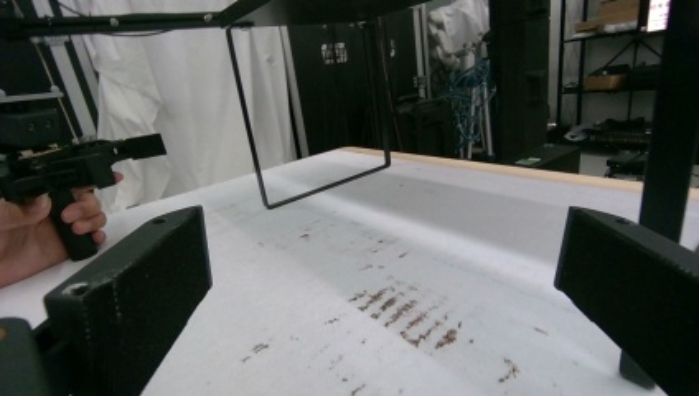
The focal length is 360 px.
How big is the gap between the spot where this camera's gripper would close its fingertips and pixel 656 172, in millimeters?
96

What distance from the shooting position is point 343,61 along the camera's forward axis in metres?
2.093

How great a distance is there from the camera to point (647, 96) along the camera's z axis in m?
2.451

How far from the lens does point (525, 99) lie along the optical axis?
2116mm

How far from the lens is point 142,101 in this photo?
5.092 feet

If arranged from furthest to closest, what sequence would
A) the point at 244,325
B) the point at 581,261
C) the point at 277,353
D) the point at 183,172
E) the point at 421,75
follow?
the point at 421,75 → the point at 183,172 → the point at 244,325 → the point at 277,353 → the point at 581,261

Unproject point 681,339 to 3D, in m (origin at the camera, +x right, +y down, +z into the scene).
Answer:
(0.057, 0.024, 0.062)

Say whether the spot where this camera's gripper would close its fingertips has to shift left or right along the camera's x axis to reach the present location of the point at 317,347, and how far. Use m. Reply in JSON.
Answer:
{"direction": "left", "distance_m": 0.026}

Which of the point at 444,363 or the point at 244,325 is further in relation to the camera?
the point at 244,325

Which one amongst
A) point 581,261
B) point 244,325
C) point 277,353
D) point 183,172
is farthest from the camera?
point 183,172

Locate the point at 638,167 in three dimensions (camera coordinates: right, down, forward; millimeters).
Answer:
(1056, -109, 1295)

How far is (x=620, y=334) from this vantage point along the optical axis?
0.243ft

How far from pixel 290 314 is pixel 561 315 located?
0.156 meters

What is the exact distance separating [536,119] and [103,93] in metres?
2.299

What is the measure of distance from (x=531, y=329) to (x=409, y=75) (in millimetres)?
2406

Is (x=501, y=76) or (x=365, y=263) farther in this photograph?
(x=501, y=76)

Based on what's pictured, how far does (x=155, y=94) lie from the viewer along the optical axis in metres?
1.592

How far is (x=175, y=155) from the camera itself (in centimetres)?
170.5

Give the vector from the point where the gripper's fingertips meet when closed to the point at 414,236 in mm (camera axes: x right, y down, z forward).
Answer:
(47, 27, 192)

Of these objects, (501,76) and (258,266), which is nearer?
(258,266)

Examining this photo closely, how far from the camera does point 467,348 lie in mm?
180

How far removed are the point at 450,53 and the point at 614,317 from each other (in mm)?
2723

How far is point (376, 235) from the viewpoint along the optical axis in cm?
31.8

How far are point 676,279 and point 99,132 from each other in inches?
72.98

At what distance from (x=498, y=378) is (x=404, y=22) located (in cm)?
249.4

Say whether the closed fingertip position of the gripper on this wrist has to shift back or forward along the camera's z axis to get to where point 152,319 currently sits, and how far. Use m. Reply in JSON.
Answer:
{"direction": "back", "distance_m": 0.042}

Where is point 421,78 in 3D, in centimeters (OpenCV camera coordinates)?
(50.1, -82.7, 248.8)
